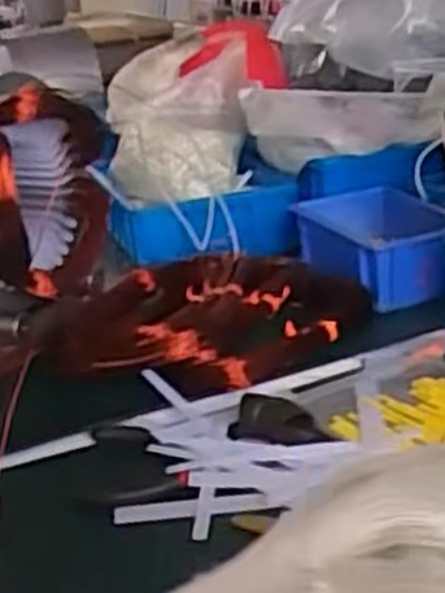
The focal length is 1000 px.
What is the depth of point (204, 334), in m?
0.68
